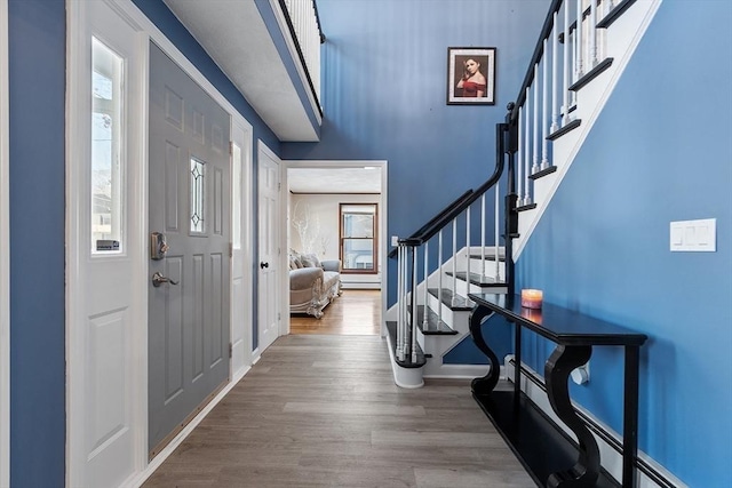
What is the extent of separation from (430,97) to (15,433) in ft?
13.2

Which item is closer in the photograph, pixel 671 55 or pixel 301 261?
pixel 671 55

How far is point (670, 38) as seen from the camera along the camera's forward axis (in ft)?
4.37

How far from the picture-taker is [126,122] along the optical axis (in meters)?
1.58

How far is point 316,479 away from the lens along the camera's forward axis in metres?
1.67

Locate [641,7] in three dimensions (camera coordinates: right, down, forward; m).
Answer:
(1.08, -0.93, 1.46)

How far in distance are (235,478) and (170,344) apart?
2.37 feet

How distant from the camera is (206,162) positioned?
231 centimetres

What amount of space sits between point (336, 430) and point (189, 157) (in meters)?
1.75

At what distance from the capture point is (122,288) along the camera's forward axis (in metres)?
1.56

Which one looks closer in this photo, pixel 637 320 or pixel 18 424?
pixel 18 424

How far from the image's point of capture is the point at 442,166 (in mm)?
4012

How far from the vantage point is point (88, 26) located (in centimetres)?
132

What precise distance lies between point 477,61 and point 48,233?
4.07m

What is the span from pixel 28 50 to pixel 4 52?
0.29 feet

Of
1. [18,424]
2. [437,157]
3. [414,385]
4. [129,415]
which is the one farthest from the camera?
[437,157]

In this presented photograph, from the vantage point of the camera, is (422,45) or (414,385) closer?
(414,385)

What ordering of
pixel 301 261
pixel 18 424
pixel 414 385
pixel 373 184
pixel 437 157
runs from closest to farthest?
pixel 18 424 < pixel 414 385 < pixel 437 157 < pixel 301 261 < pixel 373 184

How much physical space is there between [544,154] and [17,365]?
2637 mm

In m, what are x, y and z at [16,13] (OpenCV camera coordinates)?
(-0.99, -0.65, 1.05)

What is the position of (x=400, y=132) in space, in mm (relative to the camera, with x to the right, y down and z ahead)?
(380, -1219, 4039)

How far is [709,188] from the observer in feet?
3.85

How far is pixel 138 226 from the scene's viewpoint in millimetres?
1642
